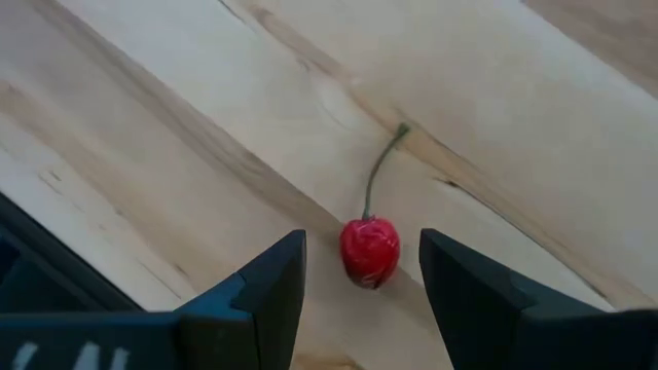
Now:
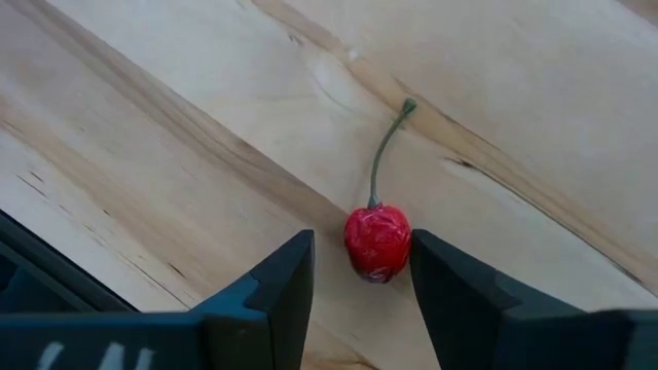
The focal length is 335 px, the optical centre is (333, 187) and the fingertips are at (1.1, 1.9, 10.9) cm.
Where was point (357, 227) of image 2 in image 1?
[352, 236]
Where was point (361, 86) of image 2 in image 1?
[361, 110]
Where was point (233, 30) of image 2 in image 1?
[247, 52]
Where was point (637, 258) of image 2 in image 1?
[602, 274]
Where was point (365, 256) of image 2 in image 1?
[357, 263]
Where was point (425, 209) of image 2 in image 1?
[413, 222]
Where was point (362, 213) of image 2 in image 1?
[357, 224]
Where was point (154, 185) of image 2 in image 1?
[165, 189]
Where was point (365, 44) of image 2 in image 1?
[368, 73]
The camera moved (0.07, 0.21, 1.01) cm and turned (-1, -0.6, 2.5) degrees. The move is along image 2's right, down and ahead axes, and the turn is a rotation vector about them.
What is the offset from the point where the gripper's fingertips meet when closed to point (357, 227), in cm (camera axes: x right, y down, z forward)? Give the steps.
Same point in image 1: (352, 236)
Lens distortion: small
Corrected for the turn = (352, 236) rotated by (1, 0.6, -2.5) degrees = (357, 229)
Parallax in y = 229 - 227 = 2 px, too small to triangulate
Depth by eye ~ 10.3 cm
Right of the camera = (x - centre x) * depth / focal length = (357 - 333) * 10.3 / 335 = 0.7 cm
Down from the camera = (y - centre y) * depth / focal length = (227 - 187) * 10.3 / 335 = 1.2 cm
Offset = (right, down, depth) - fingertips = (0.7, 1.2, 10.3) - (1.1, 1.9, 10.9) = (-0.4, -0.7, -0.6) cm
Between the fingers? yes
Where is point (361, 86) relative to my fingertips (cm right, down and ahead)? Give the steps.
Same point in image 1: (361, 110)
Lens distortion: small, but the point shifts too little to triangulate reliably
Depth by eye ~ 9.9 cm
Right of the camera = (x - centre x) * depth / focal length = (361 - 333) * 9.9 / 335 = 0.8 cm
Down from the camera = (y - centre y) * depth / focal length = (86 - 187) * 9.9 / 335 = -3.0 cm
Offset = (right, down, depth) - fingertips = (0.8, -3.0, 9.9) - (1.1, 1.9, 10.9) = (-0.3, -4.9, -1.0) cm
Between the fingers? no
